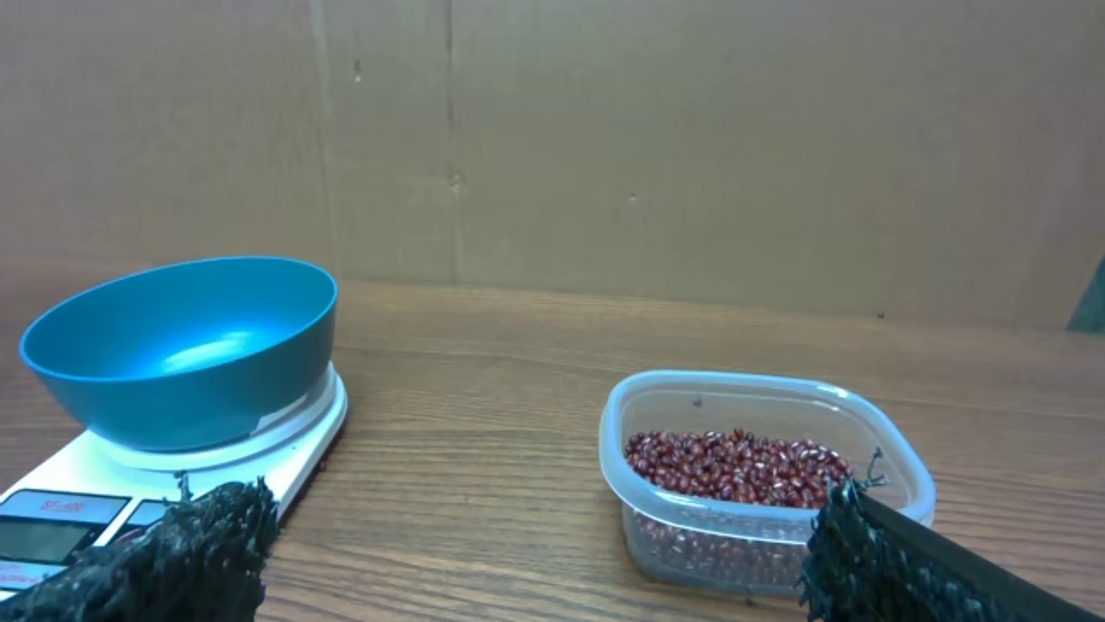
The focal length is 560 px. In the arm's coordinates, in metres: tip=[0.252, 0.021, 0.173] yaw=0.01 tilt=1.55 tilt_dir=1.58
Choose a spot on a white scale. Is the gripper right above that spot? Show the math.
White scale: pixel (94, 495)
Going straight down, the gripper lands: below the image
Offset right in the image ≈ -0.249 m
Offset up in the image ≈ 0.163 m
Image right, in the arm's axes = (cos(yaw), sin(yaw)) = (cos(0.01), sin(0.01)) = (1.000, 0.010)
Image up, in the arm's axes = (-sin(yaw), cos(yaw)) = (-0.010, 1.000)
Move = offset right * image right + offset up * image up = -0.249 * (1.000, 0.010) + 0.163 * (-0.010, 1.000) = (-0.251, 0.161) m
Target = tip + move = (0.252, 0.021) + (-0.251, 0.161) = (0.001, 0.182) m
Distance to move = sqrt((-0.251)^2 + 0.161^2) = 0.298 m
Lined up (within 0.02 m)? 0.298 >= 0.02, so no
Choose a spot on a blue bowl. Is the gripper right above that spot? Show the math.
Blue bowl: pixel (182, 351)
Going straight down, the gripper lands: below the image
Offset right in the image ≈ -0.260 m
Offset up in the image ≈ 0.276 m
Image right, in the arm's axes = (cos(yaw), sin(yaw)) = (cos(0.01), sin(0.01)) = (1.000, 0.010)
Image up, in the arm's axes = (-sin(yaw), cos(yaw)) = (-0.010, 1.000)
Move = offset right * image right + offset up * image up = -0.260 * (1.000, 0.010) + 0.276 * (-0.010, 1.000) = (-0.263, 0.273) m
Target = tip + move = (0.252, 0.021) + (-0.263, 0.273) = (-0.011, 0.294) m
Distance to move = sqrt((-0.263)^2 + 0.273^2) = 0.379 m
Lined up (within 0.02 m)? 0.379 >= 0.02, so no
